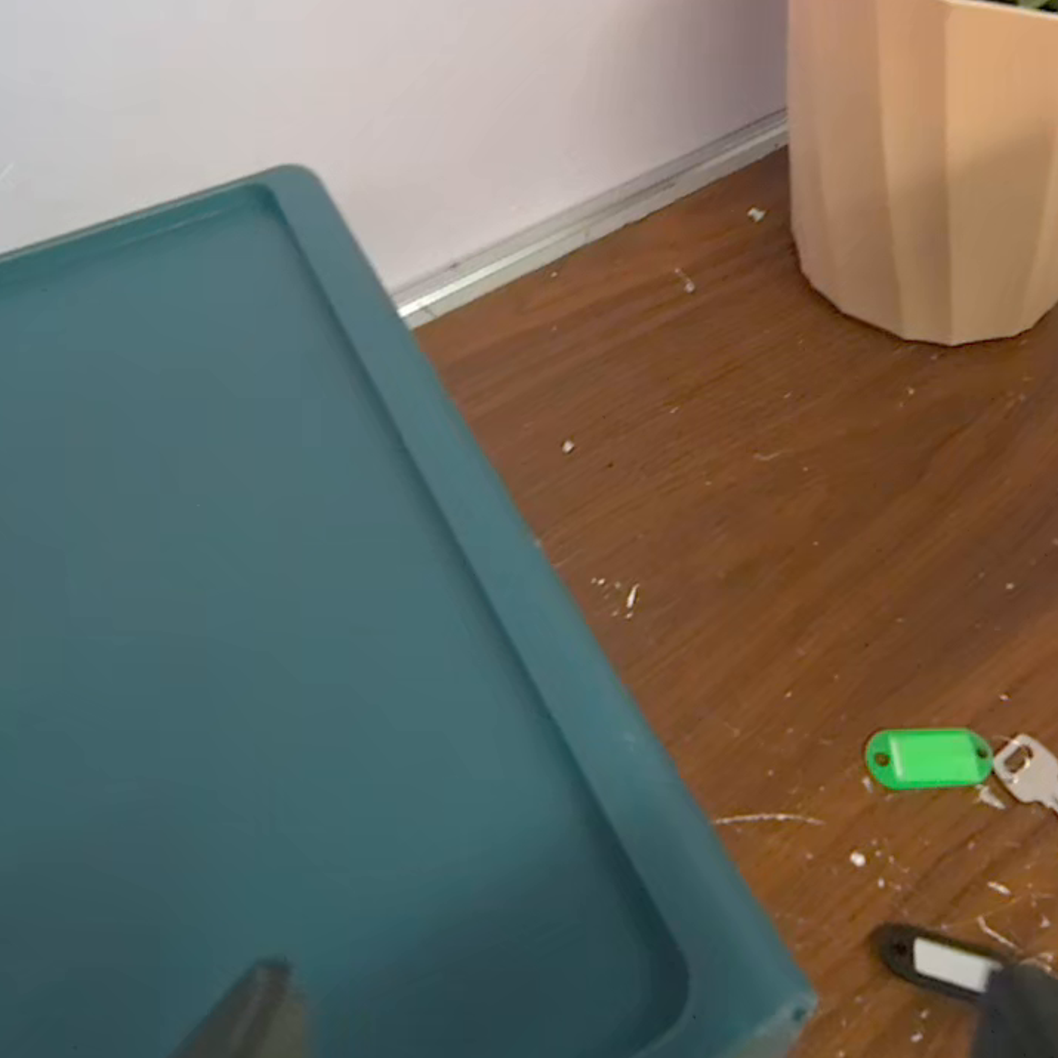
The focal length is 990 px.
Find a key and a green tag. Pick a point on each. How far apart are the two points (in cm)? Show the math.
Key: pixel (1033, 774), depth: about 38.1 cm
Green tag: pixel (915, 756), depth: about 38.3 cm
Offset across the image: about 4.5 cm
Depth offset = 38.3 - 38.1 = 0.2 cm
Distance = sqrt(offset across the image^2 + depth offset^2) = sqrt(4.5^2 + 0.2^2) = 4.5 cm
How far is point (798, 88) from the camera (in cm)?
47.0
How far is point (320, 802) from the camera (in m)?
0.15
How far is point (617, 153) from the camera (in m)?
0.57
